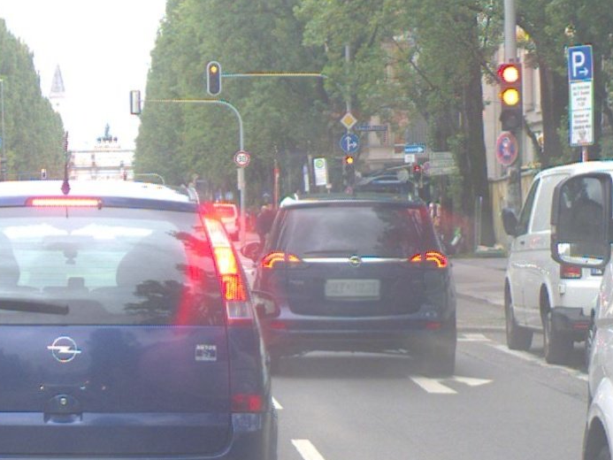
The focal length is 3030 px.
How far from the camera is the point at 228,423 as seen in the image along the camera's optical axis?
37.5ft

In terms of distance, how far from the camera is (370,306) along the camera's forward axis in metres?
26.7

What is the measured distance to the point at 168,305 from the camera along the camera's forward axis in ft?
38.5

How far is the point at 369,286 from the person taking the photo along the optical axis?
87.8ft

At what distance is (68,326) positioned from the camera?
37.4 ft

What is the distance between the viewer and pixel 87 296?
11.9m

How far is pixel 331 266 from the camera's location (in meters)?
26.7

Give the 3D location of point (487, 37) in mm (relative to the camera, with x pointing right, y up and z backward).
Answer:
(3999, 4229, -67446)

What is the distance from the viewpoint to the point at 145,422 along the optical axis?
11363 mm

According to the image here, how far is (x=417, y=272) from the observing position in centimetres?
2671

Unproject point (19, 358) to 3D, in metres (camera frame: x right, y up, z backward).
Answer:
(-1.08, -0.48, -11.36)
